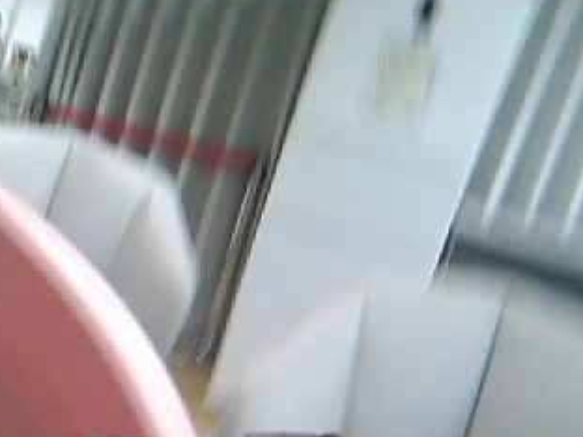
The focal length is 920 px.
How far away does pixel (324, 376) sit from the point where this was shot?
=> Roughly 956 millimeters.
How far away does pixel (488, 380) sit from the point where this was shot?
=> Roughly 1005 millimeters.
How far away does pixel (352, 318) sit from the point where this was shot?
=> Roughly 989 millimeters.
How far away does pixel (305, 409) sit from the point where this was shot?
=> Roughly 937 millimeters.
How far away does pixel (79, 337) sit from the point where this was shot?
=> Roughly 127 millimeters.
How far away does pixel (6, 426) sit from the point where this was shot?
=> Roughly 144 millimeters.
